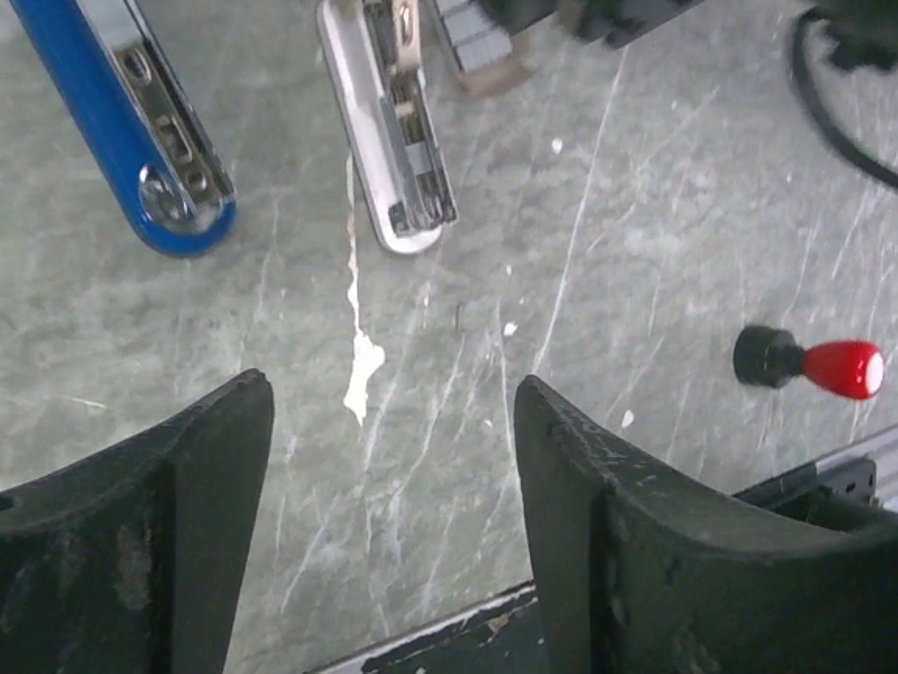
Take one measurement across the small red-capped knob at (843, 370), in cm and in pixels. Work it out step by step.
True size ~ 3.3 cm
Edge pixels: (843, 340), (843, 397)
Size in the image = 397 - 340 = 57 px
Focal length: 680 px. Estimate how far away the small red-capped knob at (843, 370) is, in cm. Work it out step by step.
Distance = focal length * true size / size in the image = 680 * 3.3 / 57 = 39.4 cm
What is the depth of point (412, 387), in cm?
29.9
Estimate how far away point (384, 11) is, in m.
0.232
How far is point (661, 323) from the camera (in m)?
0.394
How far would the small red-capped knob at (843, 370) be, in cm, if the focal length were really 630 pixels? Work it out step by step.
Distance = focal length * true size / size in the image = 630 * 3.3 / 57 = 36.5 cm
